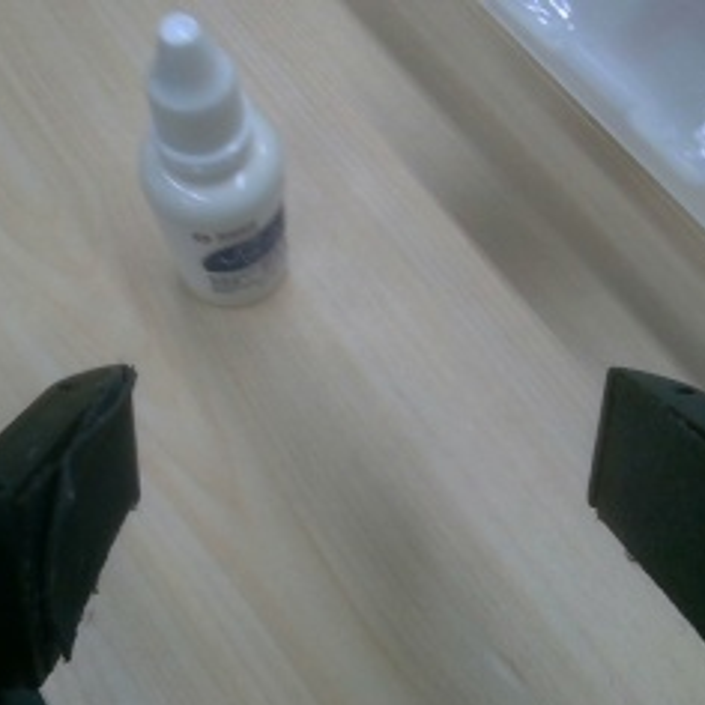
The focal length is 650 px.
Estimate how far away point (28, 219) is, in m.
0.19
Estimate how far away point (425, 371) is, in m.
0.17
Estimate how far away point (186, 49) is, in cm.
10.3
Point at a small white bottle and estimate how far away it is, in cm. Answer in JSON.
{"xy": [210, 147], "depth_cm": 12.0}
